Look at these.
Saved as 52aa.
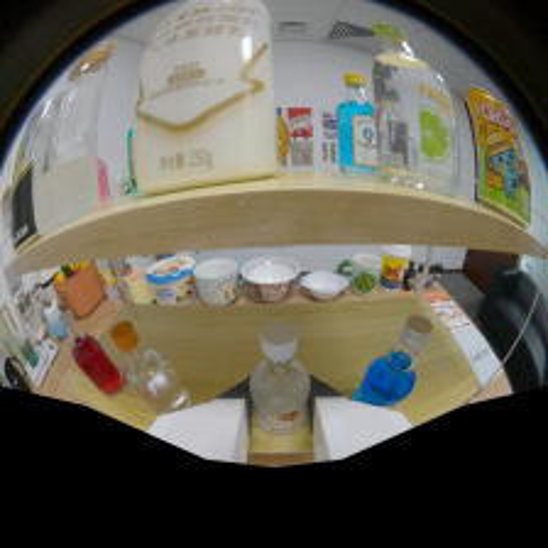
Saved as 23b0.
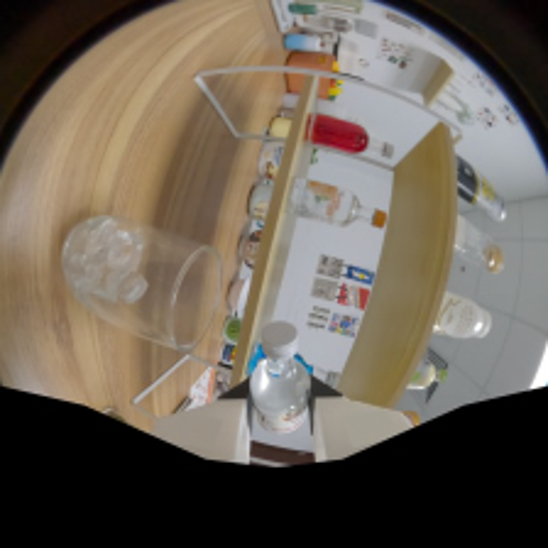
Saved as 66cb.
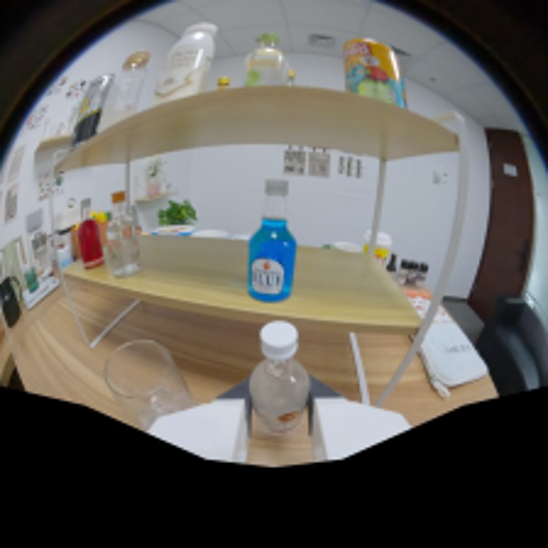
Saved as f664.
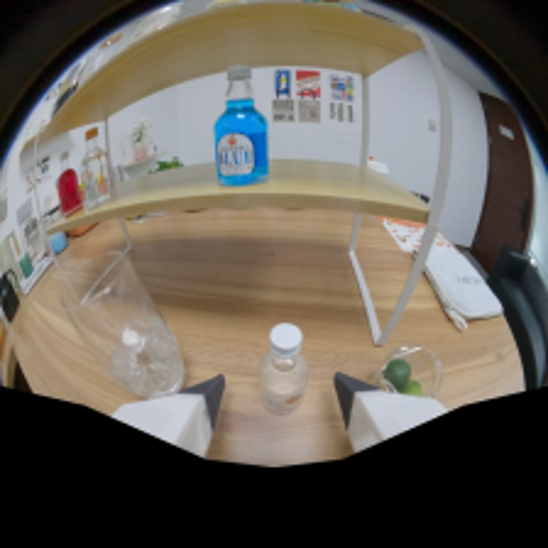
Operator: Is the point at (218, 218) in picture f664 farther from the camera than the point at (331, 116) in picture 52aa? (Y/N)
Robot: N
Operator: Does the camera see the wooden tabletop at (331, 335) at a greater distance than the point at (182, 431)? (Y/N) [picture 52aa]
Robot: Y
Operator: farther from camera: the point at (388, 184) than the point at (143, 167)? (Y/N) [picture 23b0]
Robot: Y
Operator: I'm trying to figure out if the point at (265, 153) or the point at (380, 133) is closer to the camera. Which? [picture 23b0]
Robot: point at (265, 153)
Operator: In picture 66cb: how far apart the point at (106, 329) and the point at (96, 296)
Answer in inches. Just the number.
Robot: 6.9
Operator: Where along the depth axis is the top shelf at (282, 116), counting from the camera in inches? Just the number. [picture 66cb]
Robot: 5.7
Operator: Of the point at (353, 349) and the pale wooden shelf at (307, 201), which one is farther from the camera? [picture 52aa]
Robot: point at (353, 349)
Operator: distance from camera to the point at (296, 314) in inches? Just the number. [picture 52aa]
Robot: 10.5
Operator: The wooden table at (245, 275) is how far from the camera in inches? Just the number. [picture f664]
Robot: 12.7
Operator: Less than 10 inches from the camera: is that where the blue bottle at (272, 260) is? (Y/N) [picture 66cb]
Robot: Y
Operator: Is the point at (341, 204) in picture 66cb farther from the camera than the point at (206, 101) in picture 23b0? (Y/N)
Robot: Y
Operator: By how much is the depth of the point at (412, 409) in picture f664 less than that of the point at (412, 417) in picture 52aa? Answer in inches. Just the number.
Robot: 2.4
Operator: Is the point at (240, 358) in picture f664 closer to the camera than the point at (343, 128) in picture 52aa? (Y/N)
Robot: N
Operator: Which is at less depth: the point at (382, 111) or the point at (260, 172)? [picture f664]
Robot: point at (260, 172)
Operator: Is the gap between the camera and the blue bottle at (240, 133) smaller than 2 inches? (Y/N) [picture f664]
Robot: N
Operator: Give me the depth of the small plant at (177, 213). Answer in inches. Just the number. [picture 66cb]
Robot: 51.8
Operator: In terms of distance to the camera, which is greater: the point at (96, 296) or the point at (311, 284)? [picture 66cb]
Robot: point at (96, 296)
